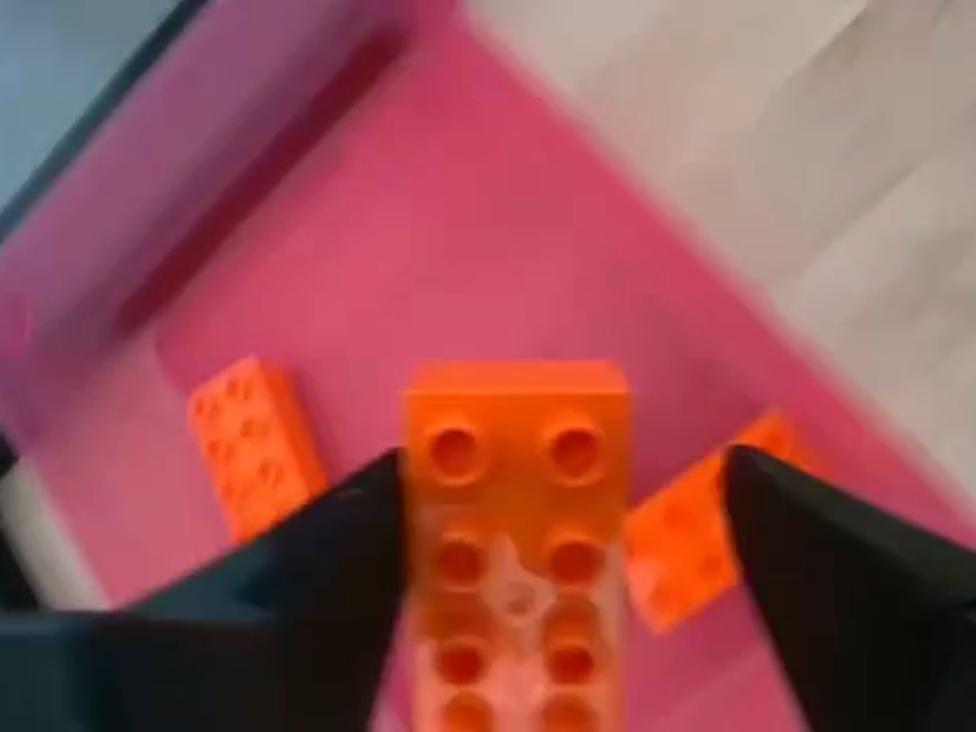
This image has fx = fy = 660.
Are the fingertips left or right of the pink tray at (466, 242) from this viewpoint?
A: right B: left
A

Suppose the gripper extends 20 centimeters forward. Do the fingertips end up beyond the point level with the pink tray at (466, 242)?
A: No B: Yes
B

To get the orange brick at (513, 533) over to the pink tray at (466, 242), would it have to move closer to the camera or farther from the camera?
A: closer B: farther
B

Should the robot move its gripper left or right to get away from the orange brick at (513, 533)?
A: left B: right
B

